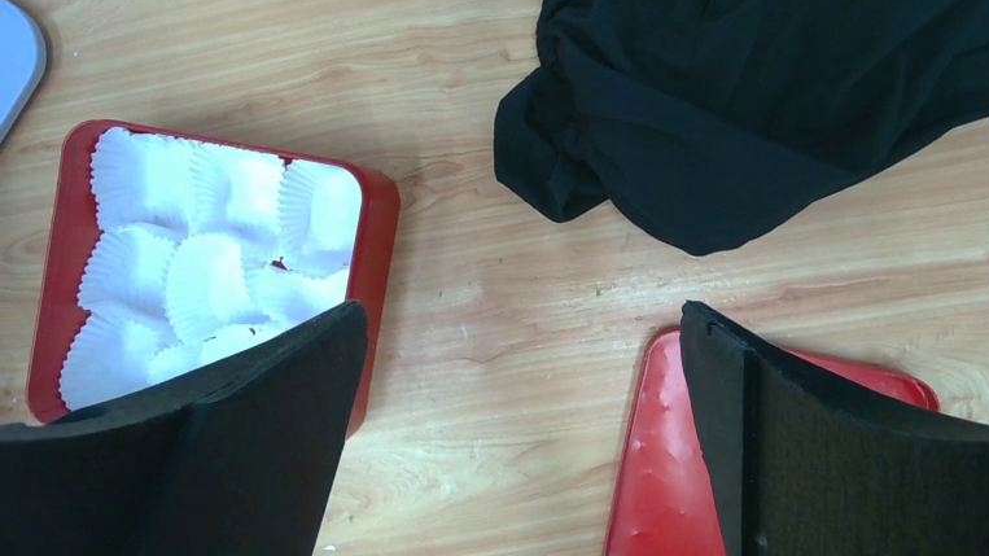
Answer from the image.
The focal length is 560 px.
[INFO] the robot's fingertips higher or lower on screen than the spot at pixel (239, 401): Higher.
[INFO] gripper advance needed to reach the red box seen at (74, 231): 5.5 in.
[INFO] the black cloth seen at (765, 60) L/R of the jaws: Right.
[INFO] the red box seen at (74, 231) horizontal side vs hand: Left.
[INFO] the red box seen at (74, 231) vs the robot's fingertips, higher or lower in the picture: Higher.
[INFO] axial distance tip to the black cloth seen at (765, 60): 7.9 in.
